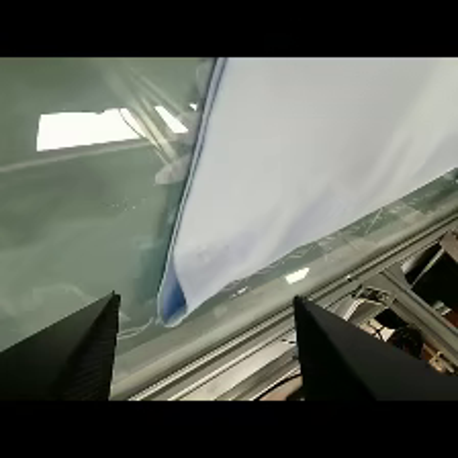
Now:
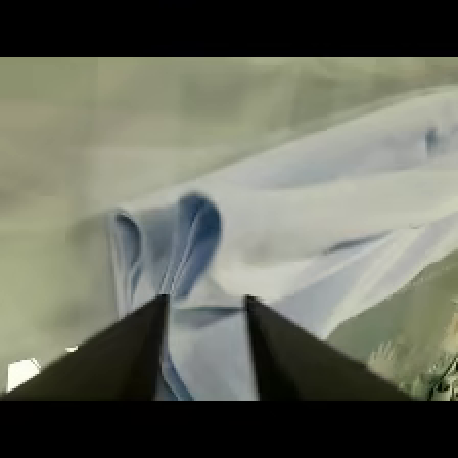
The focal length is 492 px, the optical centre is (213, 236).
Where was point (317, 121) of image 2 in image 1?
out of view
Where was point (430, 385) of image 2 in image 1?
out of view
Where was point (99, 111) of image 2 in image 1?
out of view
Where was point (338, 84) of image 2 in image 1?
out of view
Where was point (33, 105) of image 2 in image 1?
out of view
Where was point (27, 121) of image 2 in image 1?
out of view
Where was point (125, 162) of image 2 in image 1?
out of view
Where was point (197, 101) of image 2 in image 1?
out of view
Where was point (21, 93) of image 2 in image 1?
out of view
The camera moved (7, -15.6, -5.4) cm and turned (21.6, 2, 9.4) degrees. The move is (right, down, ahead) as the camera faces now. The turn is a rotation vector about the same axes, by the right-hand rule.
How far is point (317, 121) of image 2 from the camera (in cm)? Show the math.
In image 1: out of view, so can't triangulate
Depth ≈ 28.4 cm
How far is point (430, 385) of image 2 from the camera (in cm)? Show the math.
In image 1: out of view, so can't triangulate
Depth ≈ 73.1 cm
